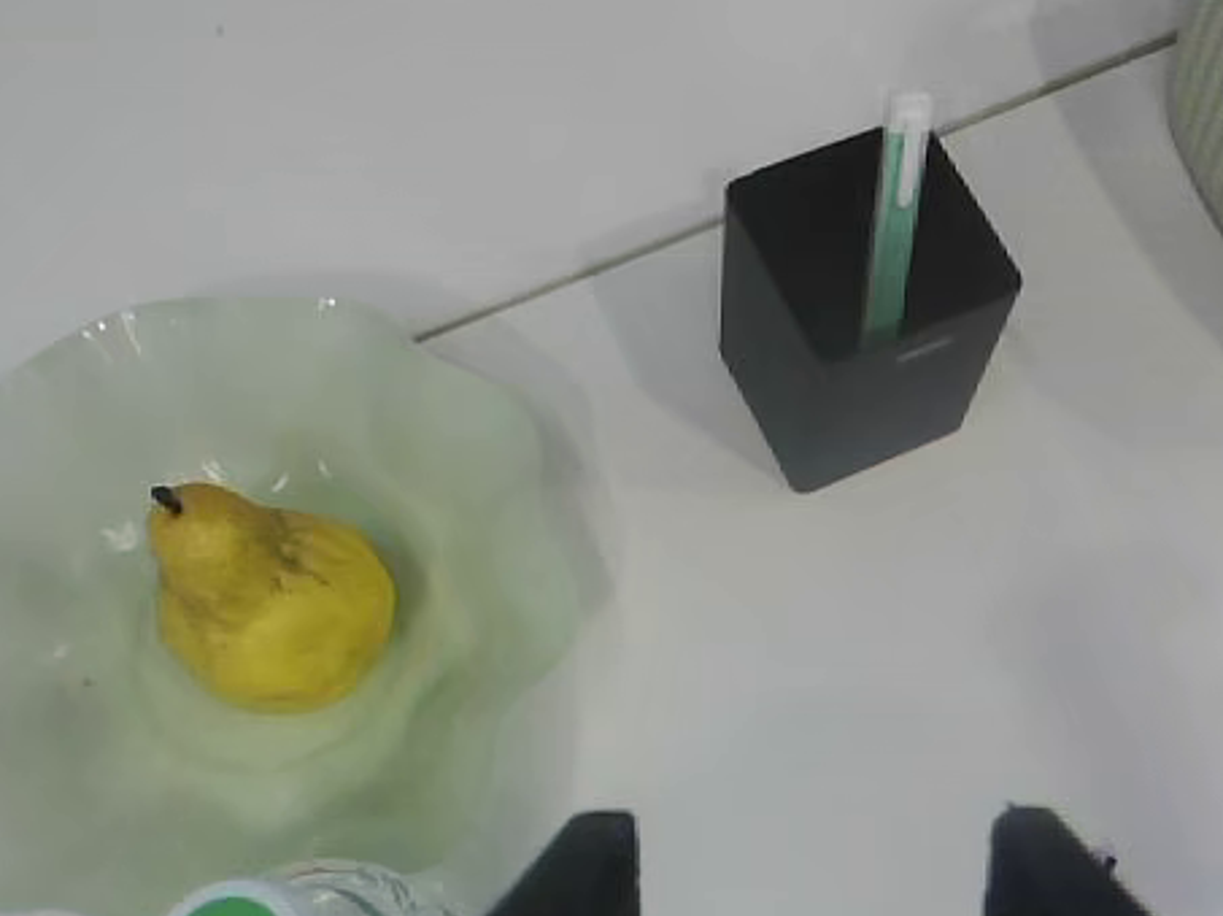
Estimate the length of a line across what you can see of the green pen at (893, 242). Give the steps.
Real size: about 8.4 cm
Edges: (881, 341), (912, 92)
Size in pixels = sqrt((912 - 881)^2 + (341 - 92)^2) = 251 px
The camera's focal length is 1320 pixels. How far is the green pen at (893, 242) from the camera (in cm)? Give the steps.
Depth = focal length * real size / size in pixels = 1320 * 8.4 / 251 = 44.2 cm
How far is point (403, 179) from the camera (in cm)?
54.0
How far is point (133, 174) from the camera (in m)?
0.53
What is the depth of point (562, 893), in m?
0.10
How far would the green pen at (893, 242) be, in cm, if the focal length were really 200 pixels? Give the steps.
Depth = focal length * real size / size in pixels = 200 * 8.4 / 251 = 6.7 cm
